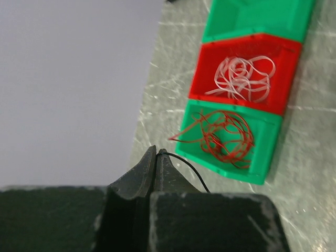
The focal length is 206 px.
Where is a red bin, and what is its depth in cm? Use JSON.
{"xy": [247, 44], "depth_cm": 36.5}
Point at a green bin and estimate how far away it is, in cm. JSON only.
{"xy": [225, 169], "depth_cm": 35.6}
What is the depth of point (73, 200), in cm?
3.3
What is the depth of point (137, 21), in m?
0.709
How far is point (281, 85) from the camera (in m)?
0.333
